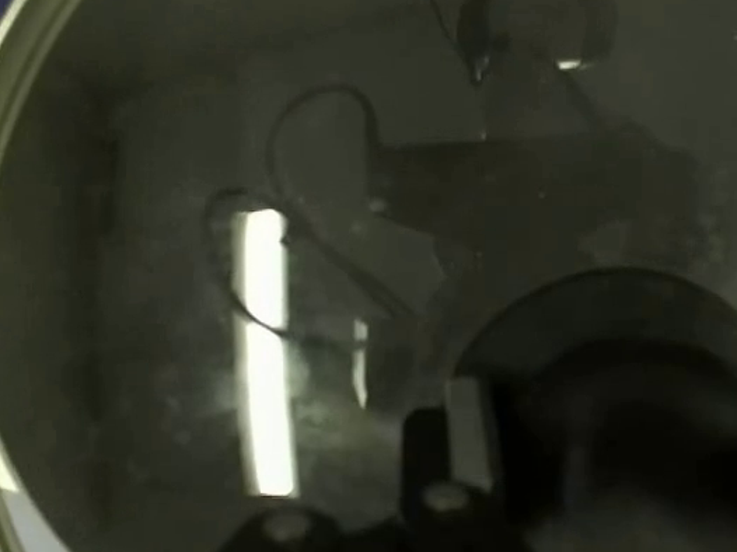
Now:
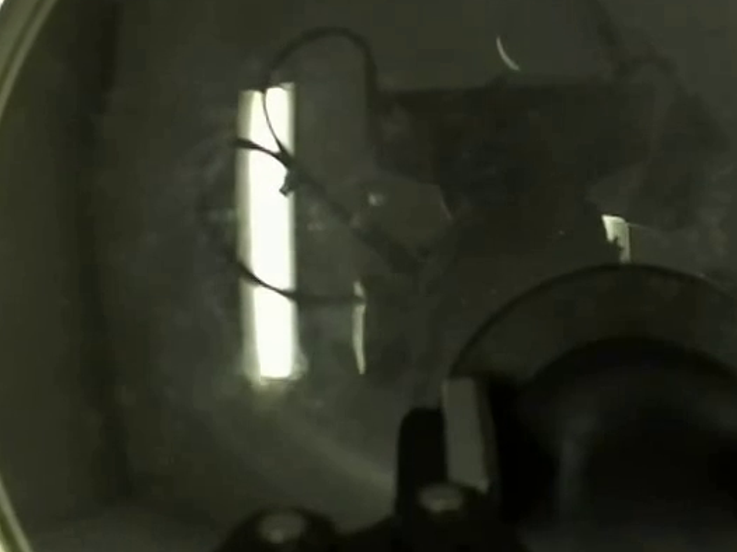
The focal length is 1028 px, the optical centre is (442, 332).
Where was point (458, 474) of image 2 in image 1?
on the gripper
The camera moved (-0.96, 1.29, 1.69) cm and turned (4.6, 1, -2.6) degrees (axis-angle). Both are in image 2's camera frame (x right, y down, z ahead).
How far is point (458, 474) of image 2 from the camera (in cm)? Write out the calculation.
Same point in image 1: it moves with the camera, so can't triangulate
Depth ≈ 13.4 cm
